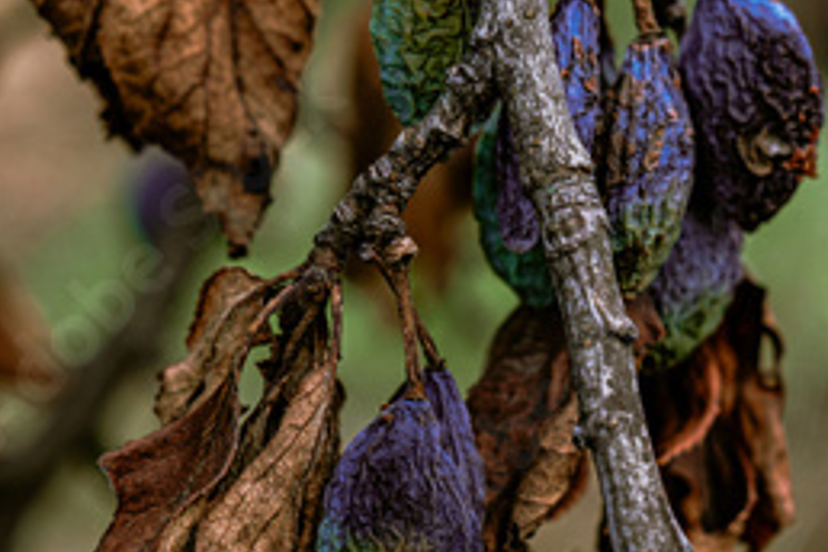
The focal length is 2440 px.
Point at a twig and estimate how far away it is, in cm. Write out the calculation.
Location: (409, 165)
Edges: (325, 264), (486, 1)
Size in the image = √((486 - 325)² + (264 - 1)²) = 308 px
True size ≈ 3.1 cm
Depth = focal length · true size / size in the image = 2440 · 3.1 / 308 = 24.6 cm
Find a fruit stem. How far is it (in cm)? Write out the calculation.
Location: (409, 322)
Edges: (396, 261), (422, 396)
Size in the image = √((422 - 396)² + (396 - 261)²) = 137 px
True size ≈ 1.4 cm
Depth = focal length · true size / size in the image = 2440 · 1.4 / 137 = 24.9 cm
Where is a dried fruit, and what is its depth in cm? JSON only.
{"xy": [405, 534], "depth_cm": 24.8}
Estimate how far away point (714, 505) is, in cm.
30.5
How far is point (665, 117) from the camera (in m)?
0.263
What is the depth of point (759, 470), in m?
0.305
